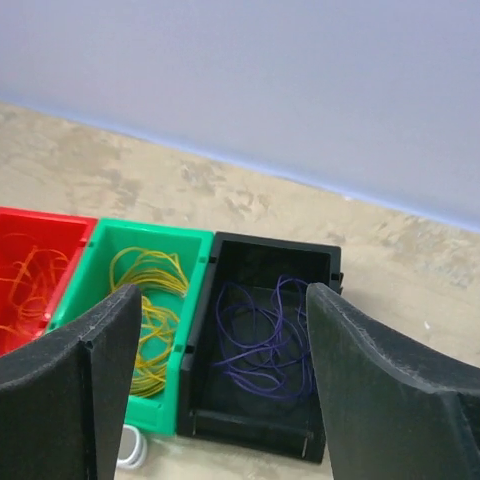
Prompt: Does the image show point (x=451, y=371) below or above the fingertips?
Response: Below.

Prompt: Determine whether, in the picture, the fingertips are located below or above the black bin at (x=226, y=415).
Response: Above.

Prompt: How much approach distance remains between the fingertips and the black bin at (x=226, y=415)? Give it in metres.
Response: About 0.031 meters.

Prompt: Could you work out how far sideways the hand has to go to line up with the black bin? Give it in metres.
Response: 0.001 meters right.

